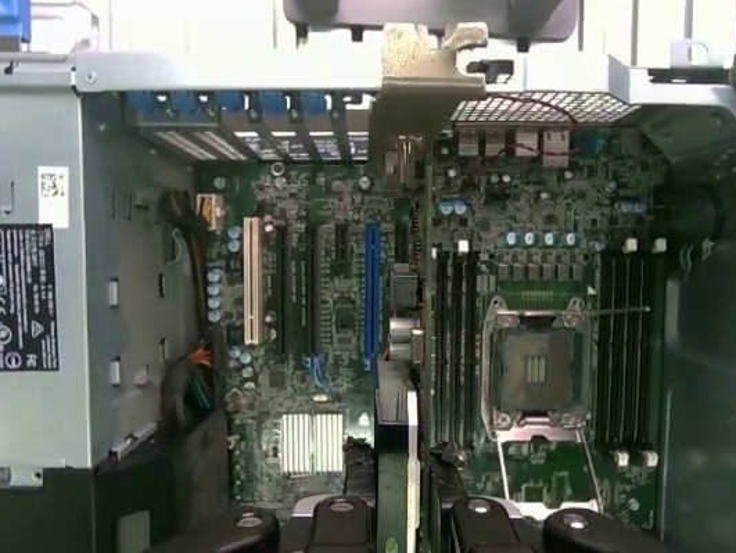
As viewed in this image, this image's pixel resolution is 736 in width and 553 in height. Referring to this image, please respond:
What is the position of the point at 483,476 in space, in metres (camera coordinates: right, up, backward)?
(0.082, -0.142, -0.382)

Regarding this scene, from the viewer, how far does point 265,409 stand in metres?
0.383

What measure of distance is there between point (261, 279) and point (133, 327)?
10.7 centimetres

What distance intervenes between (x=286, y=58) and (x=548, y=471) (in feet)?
1.054

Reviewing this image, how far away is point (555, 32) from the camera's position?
38.9 centimetres

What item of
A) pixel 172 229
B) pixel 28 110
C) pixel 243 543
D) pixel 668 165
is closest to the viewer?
pixel 243 543

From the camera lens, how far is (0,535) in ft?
0.781

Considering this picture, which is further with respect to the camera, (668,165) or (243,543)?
(668,165)

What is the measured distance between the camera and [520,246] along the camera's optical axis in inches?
14.92

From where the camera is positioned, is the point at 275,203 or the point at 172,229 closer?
the point at 172,229

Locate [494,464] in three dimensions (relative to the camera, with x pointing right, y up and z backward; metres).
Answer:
(0.089, -0.134, -0.381)

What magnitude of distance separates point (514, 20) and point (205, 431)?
1.122 feet

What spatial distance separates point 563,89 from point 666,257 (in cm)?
20.4

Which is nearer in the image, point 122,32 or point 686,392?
point 686,392

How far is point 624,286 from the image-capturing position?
37.7cm

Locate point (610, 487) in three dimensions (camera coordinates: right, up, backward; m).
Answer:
(0.175, -0.152, -0.383)

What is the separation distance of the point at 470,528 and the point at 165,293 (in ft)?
0.900

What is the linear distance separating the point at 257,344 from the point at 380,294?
0.297 ft

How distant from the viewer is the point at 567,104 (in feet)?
0.893

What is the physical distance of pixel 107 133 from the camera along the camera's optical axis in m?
0.255

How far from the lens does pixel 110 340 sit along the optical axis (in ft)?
0.849

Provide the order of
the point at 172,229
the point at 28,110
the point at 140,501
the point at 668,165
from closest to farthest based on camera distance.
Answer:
the point at 28,110
the point at 140,501
the point at 172,229
the point at 668,165

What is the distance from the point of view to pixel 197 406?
34.5 cm
